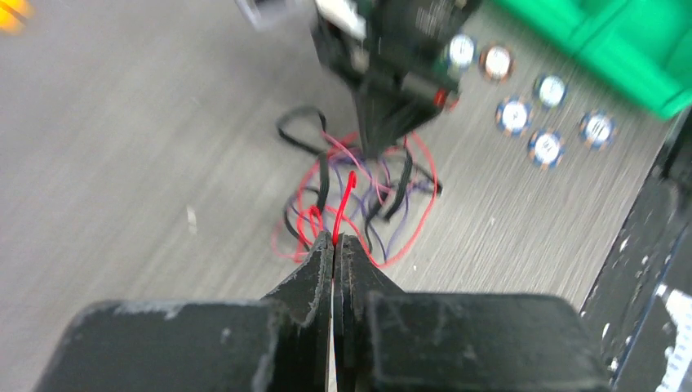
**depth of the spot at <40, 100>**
31.9 cm

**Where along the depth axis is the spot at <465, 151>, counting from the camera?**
36.5 cm

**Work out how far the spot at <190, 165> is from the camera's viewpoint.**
32.9 cm

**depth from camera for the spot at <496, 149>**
36.9 cm

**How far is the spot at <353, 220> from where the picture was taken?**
34.2 cm

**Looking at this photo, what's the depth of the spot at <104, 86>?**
32.7 cm

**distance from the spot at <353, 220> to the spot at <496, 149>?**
16.9 cm

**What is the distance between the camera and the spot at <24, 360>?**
29.4 cm

